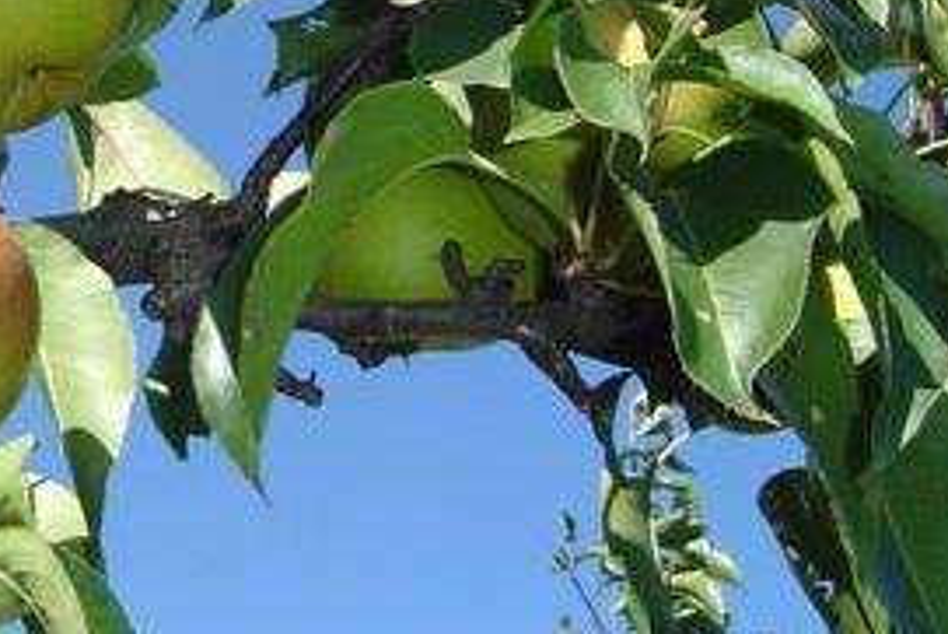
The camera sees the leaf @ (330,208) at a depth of 931 mm.
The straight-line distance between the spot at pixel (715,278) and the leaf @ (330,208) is 91 mm.
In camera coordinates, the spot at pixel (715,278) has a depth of 935 mm.
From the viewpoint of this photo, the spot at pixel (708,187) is 967 mm away.
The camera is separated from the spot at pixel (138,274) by 1006 mm.
